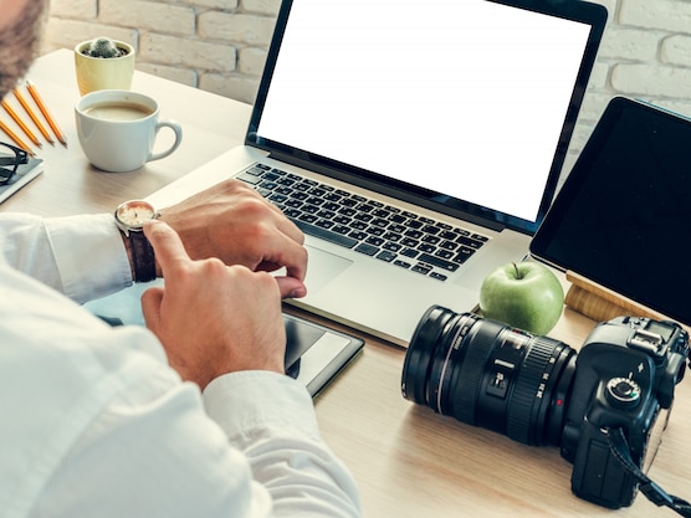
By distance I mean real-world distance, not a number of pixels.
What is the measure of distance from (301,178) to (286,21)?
0.21 m

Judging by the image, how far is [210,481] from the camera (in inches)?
20.9

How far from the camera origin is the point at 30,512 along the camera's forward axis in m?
0.48

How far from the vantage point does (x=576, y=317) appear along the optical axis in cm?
106

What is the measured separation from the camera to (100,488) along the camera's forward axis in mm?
500

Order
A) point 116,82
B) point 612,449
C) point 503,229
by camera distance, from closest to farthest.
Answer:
point 612,449 < point 503,229 < point 116,82

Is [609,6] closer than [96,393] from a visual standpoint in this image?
No

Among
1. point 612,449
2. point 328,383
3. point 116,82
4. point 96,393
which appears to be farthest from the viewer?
point 116,82

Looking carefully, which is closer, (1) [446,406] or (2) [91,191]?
(1) [446,406]

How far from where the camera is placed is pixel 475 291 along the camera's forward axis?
107cm

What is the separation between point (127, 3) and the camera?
216 centimetres

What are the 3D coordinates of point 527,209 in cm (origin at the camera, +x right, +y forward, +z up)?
(22, 115, 6)

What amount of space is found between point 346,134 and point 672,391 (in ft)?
1.94

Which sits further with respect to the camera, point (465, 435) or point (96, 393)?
point (465, 435)

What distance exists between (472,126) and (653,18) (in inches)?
39.9

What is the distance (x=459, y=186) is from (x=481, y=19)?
21cm

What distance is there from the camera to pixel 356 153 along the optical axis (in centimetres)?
125

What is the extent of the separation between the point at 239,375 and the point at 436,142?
1.71 ft

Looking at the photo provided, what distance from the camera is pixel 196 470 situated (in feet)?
1.73

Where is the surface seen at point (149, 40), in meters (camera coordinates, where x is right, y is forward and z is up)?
(-0.45, 2.19, 0.50)

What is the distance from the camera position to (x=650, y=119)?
0.95 metres

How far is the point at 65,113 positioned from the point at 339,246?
537 mm

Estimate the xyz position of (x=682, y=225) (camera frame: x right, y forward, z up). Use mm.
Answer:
(331, 934, 33)
